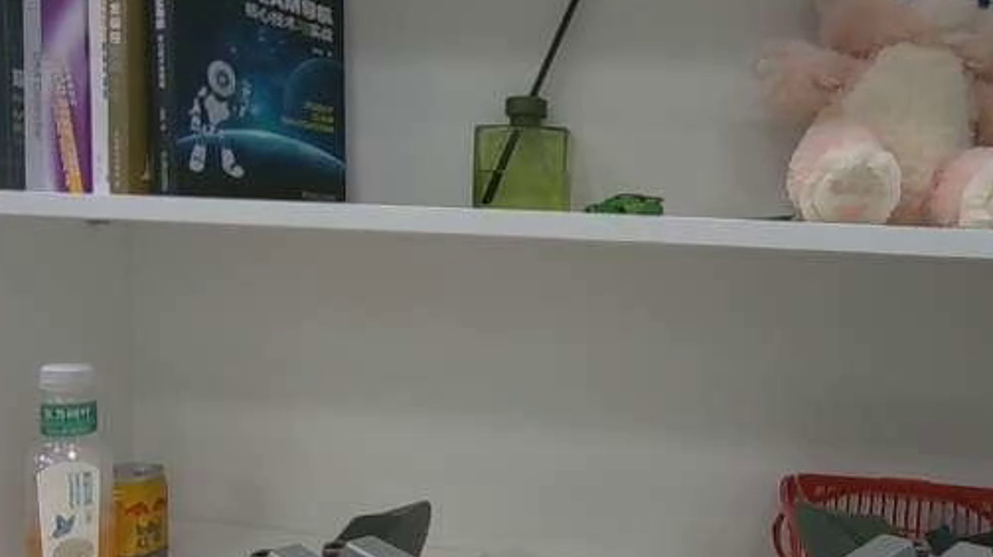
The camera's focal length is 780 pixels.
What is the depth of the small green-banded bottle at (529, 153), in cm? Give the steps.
Actual size: about 8.8 cm
Edges: (474, 153), (567, 153)
Size in the image = 567 - 474 = 93 px
Distance from the camera = focal length * actual size / size in the image = 780 * 8.8 / 93 = 73.8 cm
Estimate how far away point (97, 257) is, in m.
0.795
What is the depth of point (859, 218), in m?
0.542
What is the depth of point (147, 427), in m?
0.860
